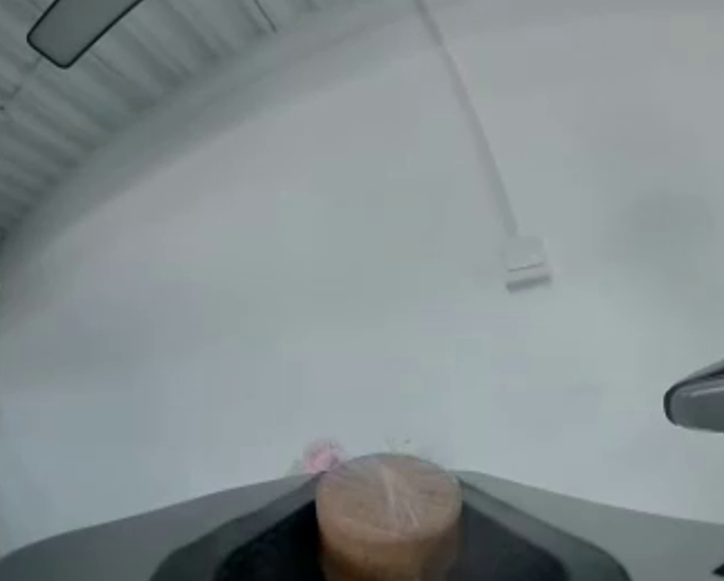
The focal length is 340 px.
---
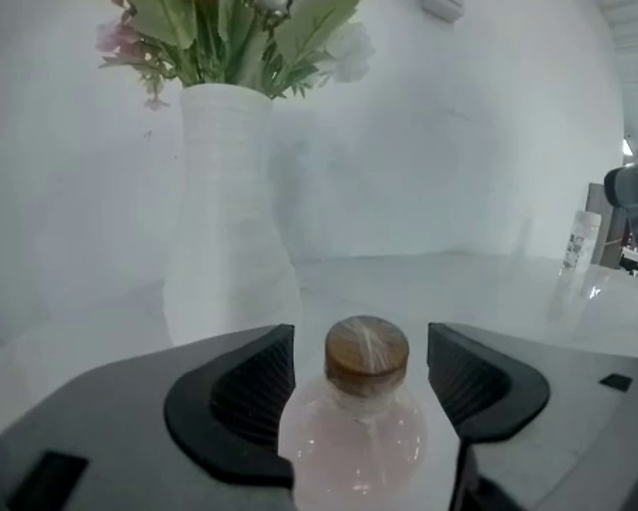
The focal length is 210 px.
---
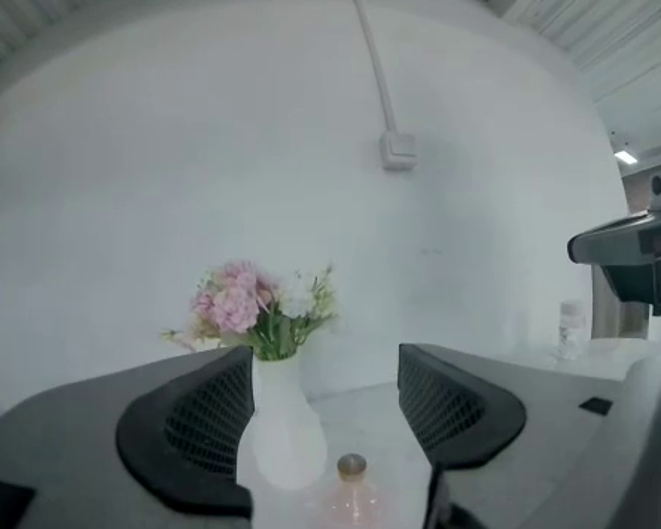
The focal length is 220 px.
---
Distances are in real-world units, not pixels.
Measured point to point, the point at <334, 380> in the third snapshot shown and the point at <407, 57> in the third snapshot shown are 104 centimetres apart.
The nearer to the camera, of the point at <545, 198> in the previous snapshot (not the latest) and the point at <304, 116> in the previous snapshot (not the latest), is the point at <304, 116> in the previous snapshot (not the latest).
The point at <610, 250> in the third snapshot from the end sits 58 centimetres from the camera.
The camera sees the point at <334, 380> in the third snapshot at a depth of 53 centimetres.
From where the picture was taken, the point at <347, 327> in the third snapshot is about 54 centimetres away.
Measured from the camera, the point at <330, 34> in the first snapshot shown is 111 centimetres away.
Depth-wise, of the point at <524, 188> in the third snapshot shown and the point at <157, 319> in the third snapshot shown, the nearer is the point at <157, 319> in the third snapshot shown.
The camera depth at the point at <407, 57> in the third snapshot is 57 centimetres.
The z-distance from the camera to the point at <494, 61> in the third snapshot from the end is 81 centimetres.
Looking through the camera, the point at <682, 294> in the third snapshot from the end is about 50 centimetres away.
